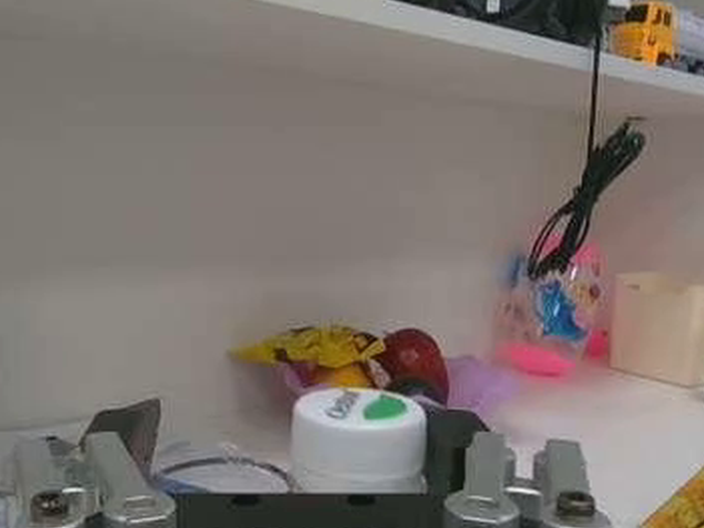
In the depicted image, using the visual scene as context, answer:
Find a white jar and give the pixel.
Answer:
(358, 440)

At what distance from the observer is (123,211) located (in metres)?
0.646

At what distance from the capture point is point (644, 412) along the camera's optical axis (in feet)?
2.843

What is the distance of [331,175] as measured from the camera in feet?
2.638

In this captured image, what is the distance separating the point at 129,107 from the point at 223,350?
24.4 cm

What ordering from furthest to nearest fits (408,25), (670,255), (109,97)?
(670,255) → (109,97) → (408,25)

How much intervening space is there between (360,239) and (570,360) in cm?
31.3

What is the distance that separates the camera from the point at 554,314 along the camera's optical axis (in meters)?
0.963

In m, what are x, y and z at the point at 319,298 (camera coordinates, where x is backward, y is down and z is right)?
(-0.815, 0.035, -0.035)

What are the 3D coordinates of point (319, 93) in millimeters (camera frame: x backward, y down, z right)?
(-778, -169, -33)

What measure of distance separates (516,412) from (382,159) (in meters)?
0.295

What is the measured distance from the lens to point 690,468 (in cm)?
71.0

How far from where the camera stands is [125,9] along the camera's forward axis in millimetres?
457

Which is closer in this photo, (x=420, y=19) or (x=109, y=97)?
(x=420, y=19)

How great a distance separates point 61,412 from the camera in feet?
2.068

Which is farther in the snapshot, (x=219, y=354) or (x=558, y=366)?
(x=558, y=366)

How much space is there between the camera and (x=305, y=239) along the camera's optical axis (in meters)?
0.791

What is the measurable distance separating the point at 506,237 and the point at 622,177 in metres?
0.223
